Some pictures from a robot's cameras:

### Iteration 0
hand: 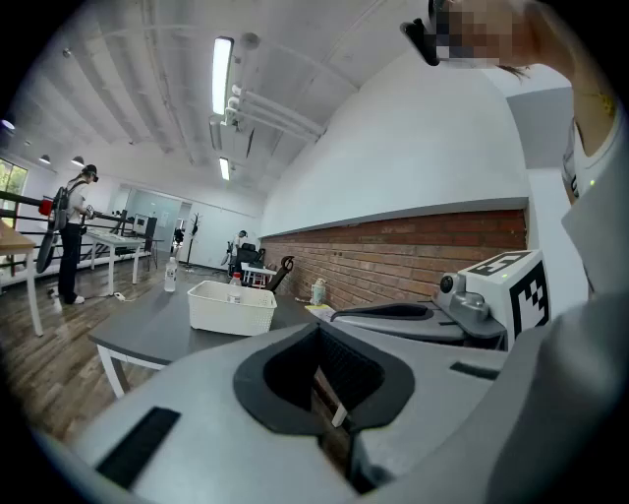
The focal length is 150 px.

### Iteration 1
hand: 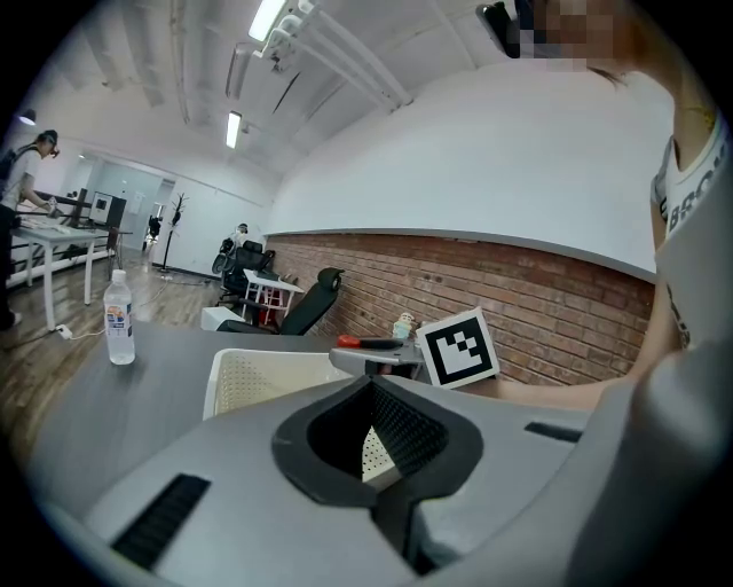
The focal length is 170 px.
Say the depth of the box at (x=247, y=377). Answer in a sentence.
Its depth is about 0.26 m.

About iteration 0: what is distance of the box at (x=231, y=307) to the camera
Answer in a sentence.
The box at (x=231, y=307) sits about 0.51 m away.

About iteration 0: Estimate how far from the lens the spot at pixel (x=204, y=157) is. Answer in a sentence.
The depth is 3.64 m.

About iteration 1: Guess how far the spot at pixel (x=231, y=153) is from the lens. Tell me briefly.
2.84 m or so.

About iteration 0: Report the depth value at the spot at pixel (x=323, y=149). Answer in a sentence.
That's 1.61 m.

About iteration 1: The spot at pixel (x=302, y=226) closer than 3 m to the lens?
yes

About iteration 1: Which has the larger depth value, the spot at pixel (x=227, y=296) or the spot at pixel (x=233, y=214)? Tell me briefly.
The spot at pixel (x=233, y=214), by depth.

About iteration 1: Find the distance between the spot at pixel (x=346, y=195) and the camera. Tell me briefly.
Somewhere near 1.44 m.

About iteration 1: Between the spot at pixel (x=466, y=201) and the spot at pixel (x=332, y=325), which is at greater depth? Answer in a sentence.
The spot at pixel (x=332, y=325) is deeper.

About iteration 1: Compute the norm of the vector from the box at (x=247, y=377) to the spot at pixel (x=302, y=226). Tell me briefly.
Around 2.07 m.

